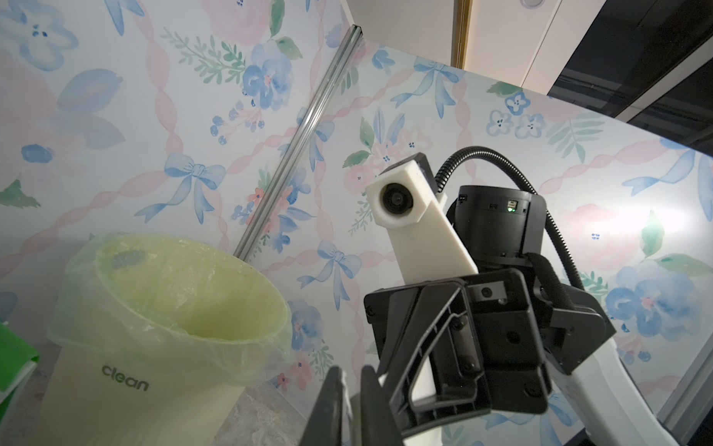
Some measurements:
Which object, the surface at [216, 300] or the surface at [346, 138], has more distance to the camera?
the surface at [346, 138]

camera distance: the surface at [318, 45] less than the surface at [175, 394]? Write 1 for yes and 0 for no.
0

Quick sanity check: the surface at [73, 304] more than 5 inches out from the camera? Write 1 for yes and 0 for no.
1

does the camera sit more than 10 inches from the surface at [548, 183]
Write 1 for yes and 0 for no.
1

